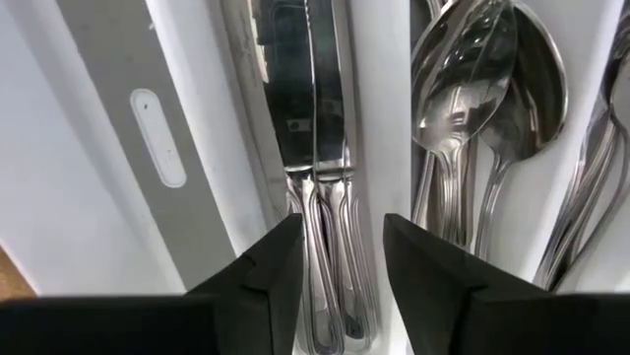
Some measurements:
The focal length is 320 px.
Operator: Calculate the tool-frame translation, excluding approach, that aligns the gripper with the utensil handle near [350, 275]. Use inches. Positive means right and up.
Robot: [0.3, -1.5]
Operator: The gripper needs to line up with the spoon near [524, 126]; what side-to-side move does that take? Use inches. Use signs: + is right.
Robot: 2.4
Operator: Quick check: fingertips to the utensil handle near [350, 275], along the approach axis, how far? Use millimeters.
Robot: 30
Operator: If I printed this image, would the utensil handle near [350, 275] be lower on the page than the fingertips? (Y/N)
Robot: Y.
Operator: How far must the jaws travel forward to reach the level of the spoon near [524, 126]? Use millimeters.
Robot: 12
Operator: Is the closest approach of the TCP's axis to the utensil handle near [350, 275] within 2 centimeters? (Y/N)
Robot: N.
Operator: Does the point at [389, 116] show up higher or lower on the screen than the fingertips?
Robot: Higher.
